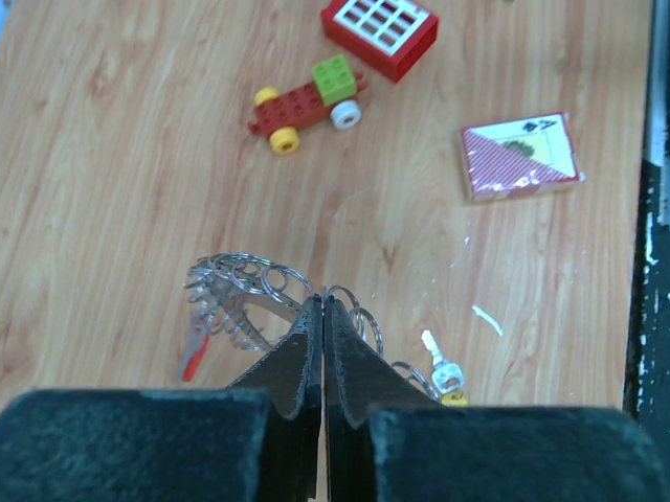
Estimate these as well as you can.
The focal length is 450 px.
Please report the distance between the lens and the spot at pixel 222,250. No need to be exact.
433 mm
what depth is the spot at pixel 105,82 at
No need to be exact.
497 mm
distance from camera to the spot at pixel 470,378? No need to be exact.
378 mm
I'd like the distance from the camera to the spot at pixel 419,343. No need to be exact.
390 mm
